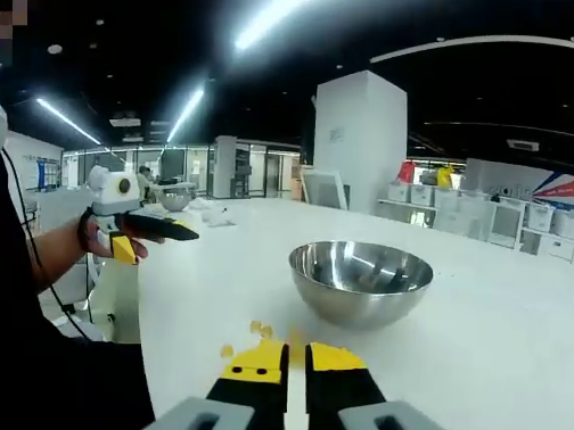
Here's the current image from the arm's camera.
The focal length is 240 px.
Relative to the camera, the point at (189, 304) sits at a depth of 34.0 cm.
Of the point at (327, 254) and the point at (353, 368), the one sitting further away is the point at (327, 254).
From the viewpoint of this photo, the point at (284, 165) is 633.2 cm away.
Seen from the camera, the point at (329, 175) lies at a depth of 156.1 cm.
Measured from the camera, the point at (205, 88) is 396.9 cm away.
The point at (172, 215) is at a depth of 113.0 cm.
